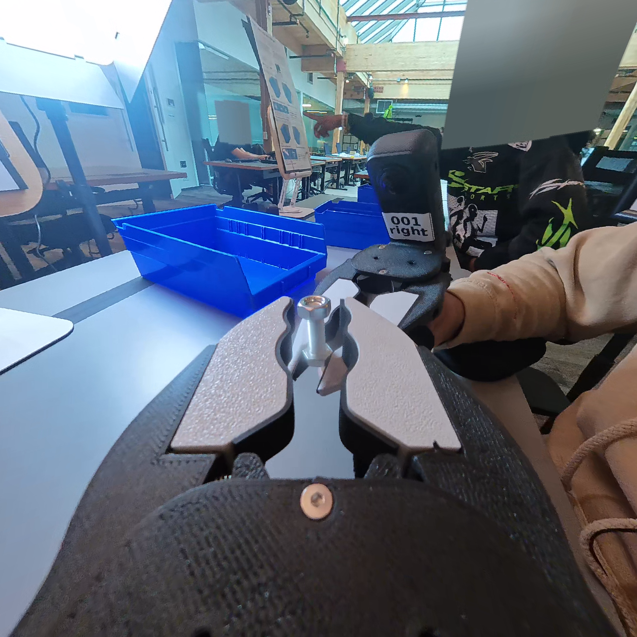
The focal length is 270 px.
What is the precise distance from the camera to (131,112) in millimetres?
4028

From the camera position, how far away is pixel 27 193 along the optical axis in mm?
306

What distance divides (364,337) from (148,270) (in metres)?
0.491

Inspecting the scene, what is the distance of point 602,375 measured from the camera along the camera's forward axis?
1.990 feet

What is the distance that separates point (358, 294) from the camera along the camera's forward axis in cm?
19.9

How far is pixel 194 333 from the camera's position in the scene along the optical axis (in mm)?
359

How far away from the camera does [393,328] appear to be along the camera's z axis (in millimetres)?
104

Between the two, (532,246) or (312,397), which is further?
(532,246)

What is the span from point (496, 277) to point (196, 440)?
1.115 feet

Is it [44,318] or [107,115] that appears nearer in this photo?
[44,318]

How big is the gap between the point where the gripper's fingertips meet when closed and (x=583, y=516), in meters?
0.262

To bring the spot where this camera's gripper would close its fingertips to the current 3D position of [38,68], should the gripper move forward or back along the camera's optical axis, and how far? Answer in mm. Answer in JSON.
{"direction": "forward", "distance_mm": 290}

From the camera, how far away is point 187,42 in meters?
4.484

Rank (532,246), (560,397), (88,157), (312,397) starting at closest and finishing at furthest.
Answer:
(312,397), (560,397), (532,246), (88,157)

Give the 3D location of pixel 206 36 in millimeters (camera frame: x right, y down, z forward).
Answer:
(-1901, -4785, 4538)

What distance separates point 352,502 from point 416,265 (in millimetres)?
183

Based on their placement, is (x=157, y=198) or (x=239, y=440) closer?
(x=239, y=440)

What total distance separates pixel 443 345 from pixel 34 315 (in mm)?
540

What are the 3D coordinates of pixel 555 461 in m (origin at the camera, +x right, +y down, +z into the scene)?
(0.210, 0.126, 0.236)

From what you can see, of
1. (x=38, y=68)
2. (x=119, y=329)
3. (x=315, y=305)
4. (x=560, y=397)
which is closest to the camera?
(x=315, y=305)

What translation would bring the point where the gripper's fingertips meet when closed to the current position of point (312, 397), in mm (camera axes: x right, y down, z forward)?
(-6, 91, 133)

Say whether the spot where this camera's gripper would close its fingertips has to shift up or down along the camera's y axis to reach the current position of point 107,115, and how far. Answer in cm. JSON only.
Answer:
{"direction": "up", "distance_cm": 284.5}

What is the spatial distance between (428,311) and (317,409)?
151 millimetres

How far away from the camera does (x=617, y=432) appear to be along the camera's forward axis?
185 mm

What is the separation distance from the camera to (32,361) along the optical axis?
30.1 cm

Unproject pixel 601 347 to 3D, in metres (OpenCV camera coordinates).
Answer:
(1.694, 0.176, 1.601)

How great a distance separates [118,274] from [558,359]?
6.654 ft
